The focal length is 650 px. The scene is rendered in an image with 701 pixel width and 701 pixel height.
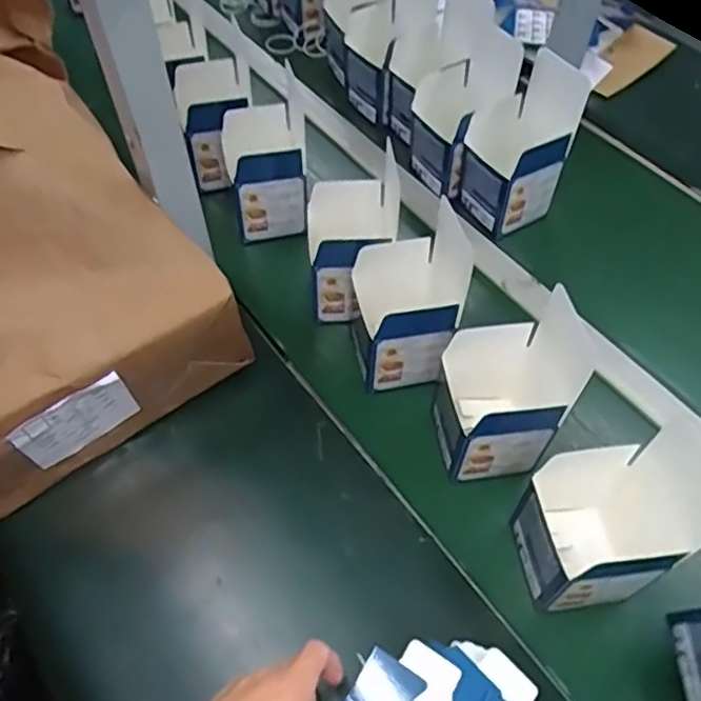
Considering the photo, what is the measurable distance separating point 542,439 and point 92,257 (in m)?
0.45

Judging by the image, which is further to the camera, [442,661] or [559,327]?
[559,327]

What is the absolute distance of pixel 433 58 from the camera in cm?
80.5

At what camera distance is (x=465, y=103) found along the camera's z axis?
77.1 centimetres

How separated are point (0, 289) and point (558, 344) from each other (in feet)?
1.62

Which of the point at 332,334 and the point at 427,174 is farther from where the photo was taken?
the point at 427,174

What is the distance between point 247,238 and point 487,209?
0.932 ft

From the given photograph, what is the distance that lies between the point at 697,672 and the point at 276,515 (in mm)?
344

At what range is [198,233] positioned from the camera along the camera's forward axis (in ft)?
2.14

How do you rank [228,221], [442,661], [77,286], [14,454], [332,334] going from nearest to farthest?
1. [442,661]
2. [14,454]
3. [77,286]
4. [332,334]
5. [228,221]

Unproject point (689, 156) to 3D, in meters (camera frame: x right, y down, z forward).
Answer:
(0.425, -0.243, 0.814)

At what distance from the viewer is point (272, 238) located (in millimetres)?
757

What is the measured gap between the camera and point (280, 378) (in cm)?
64.5

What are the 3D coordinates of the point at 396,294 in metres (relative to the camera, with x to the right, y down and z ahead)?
(0.045, -0.055, 0.632)

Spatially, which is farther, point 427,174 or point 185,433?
point 427,174

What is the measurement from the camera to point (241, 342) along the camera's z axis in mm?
616

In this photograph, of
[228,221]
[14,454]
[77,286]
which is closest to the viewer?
[14,454]

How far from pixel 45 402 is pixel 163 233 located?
18.8 centimetres

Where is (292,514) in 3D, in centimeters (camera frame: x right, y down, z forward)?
(-5.3, 14.7, 58.5)

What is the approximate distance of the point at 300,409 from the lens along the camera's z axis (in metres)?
0.63

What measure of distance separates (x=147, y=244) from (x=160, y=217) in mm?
29

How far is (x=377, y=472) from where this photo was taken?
23.53 inches

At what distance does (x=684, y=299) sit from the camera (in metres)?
0.72
